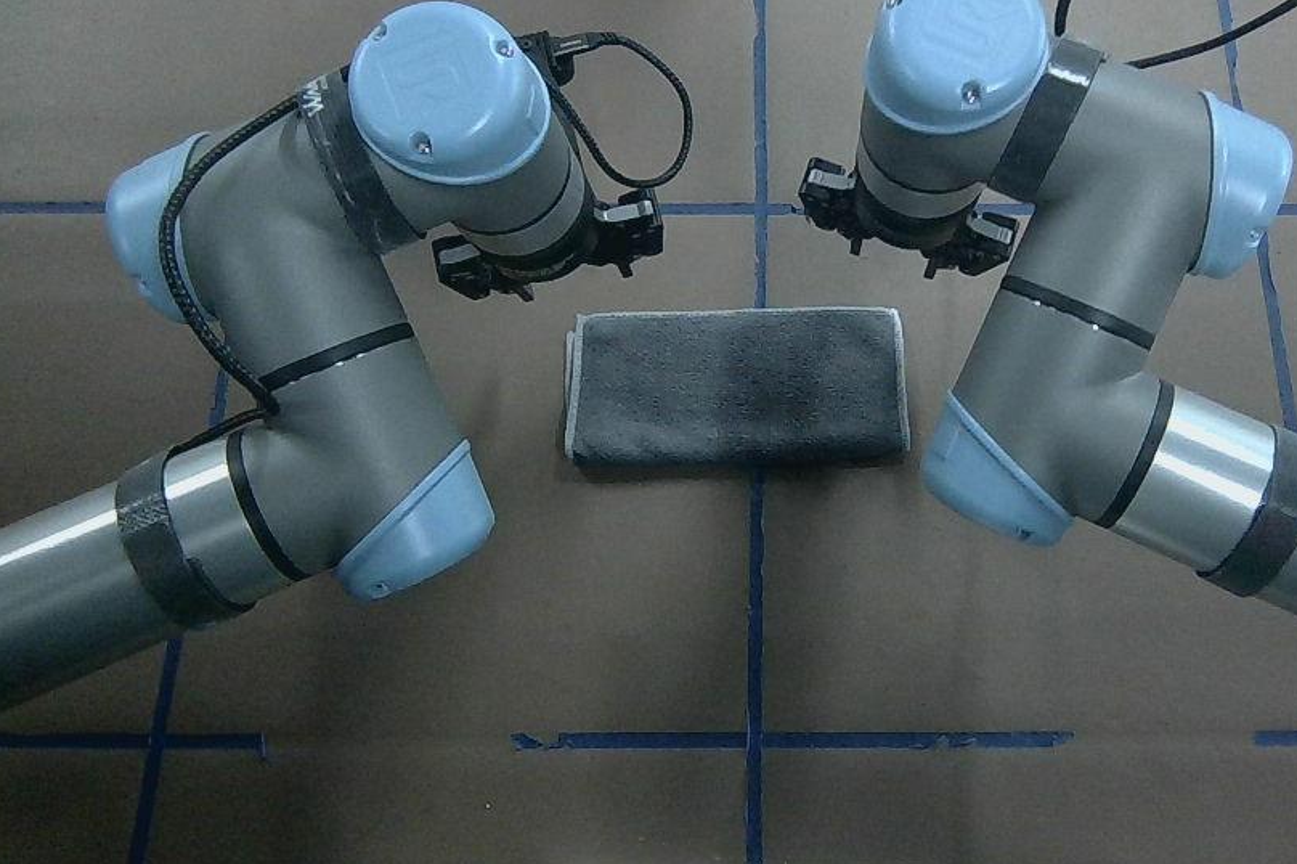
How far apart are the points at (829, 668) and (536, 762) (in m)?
0.205
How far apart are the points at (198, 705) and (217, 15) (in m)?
0.570
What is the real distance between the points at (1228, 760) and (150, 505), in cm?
66.8
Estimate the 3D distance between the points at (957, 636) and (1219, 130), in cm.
42.5
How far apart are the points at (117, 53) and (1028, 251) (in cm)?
81.8
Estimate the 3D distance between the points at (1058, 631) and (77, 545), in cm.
59.2
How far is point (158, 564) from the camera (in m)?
0.473
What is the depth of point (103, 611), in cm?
47.1
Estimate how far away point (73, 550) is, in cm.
47.1
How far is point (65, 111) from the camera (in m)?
0.928
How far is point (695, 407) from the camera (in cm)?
82.9
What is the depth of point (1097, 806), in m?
0.741
